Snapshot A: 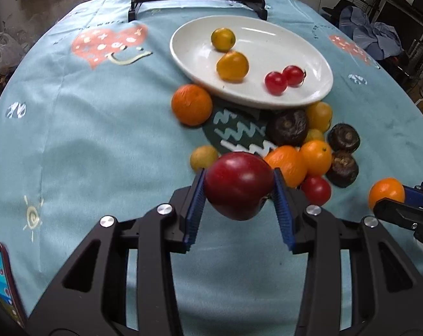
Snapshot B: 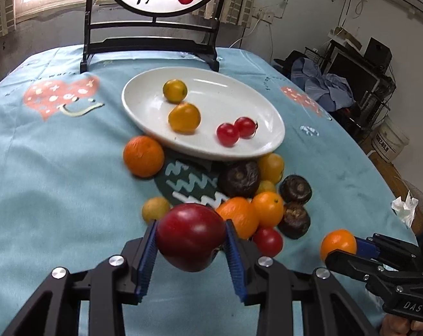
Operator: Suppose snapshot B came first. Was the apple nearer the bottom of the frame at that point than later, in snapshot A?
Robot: yes
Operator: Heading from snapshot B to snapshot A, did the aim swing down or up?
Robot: down
